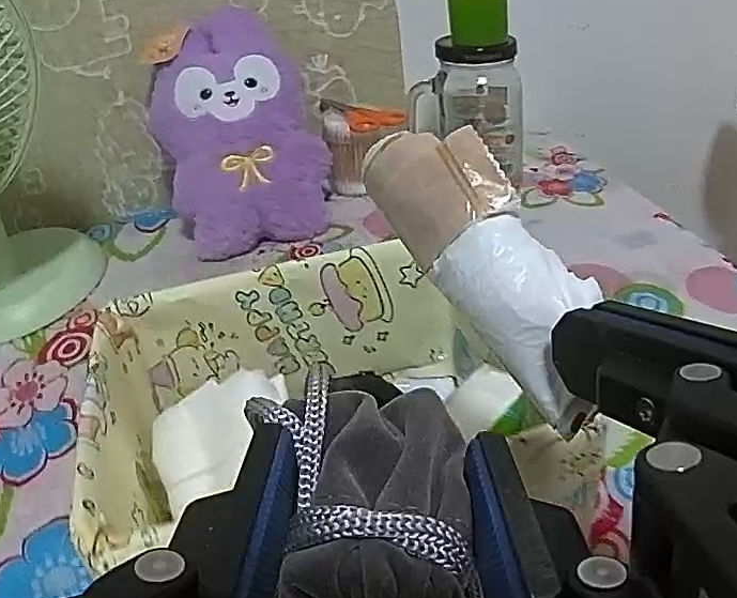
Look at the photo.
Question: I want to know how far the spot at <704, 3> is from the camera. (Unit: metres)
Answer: 0.70

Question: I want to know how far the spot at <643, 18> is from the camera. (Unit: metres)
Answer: 0.69

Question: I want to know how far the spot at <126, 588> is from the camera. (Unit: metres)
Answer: 0.07

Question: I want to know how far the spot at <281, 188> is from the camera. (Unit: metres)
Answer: 0.53

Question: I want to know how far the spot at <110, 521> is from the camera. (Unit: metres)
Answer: 0.22

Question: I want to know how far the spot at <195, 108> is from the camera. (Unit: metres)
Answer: 0.52

